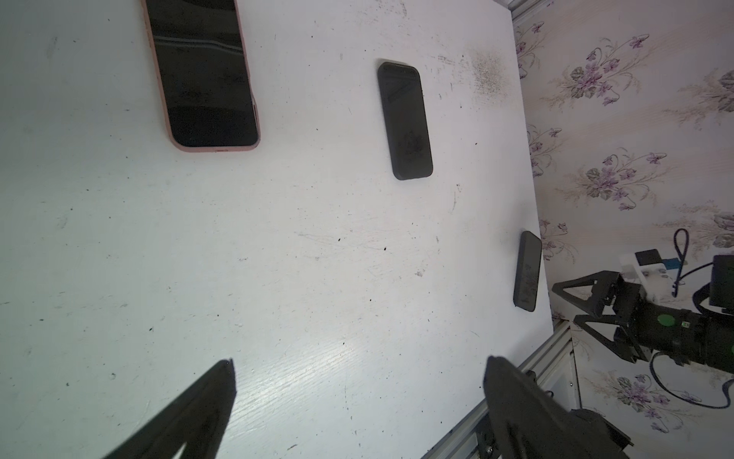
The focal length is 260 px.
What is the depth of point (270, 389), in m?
0.254
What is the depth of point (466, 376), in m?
0.423
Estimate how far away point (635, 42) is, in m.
0.498
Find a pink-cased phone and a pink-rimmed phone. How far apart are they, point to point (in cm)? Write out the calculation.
Pink-cased phone: pixel (149, 29), depth ~ 21.1 cm
Pink-rimmed phone: pixel (195, 31), depth ~ 22.8 cm
Difference in the image plane ~ 2.9 cm
Depth difference = 22.8 - 21.1 = 1.7 cm
Distance = sqrt(difference in the image plane**2 + depth difference**2) = sqrt(2.9**2 + 1.7**2) = 3.4 cm
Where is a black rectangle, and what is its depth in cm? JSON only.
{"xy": [398, 78], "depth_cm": 36.3}
